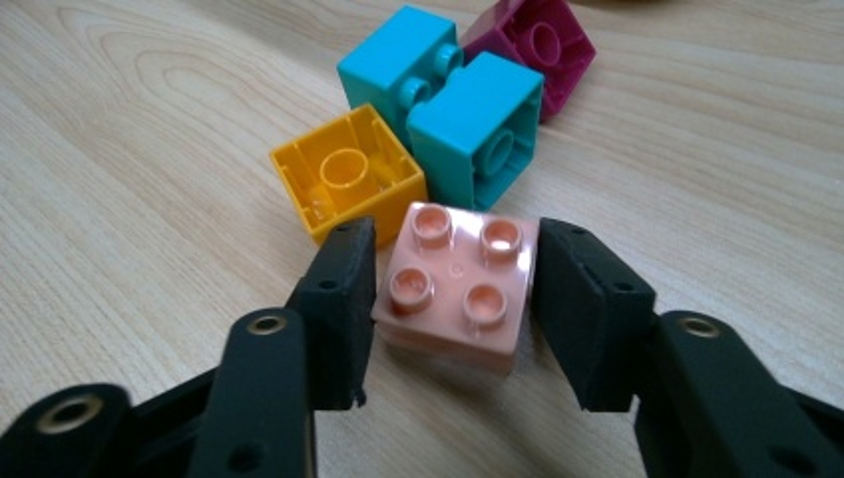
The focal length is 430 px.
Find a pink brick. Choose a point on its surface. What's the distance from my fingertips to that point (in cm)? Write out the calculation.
Where the fingertips would meet: pixel (455, 264), depth ≈ 11.2 cm
Pink brick: pixel (452, 293), depth ≈ 8.2 cm
Forward = object depth - fingertip depth = 8.2 - 11.2 = -3.0 cm
Right of the fingertips ≈ -0.3 cm
Down from the fingertips ≈ 0.4 cm
Distance = √(forward² + right² + down²) = √((-3.0)² + (-0.3)² + 0.4²) = 3.0 cm
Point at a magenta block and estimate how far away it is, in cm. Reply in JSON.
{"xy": [528, 30], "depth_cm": 12.8}
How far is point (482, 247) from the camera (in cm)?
8.3
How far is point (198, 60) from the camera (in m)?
0.182
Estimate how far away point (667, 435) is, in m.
0.062
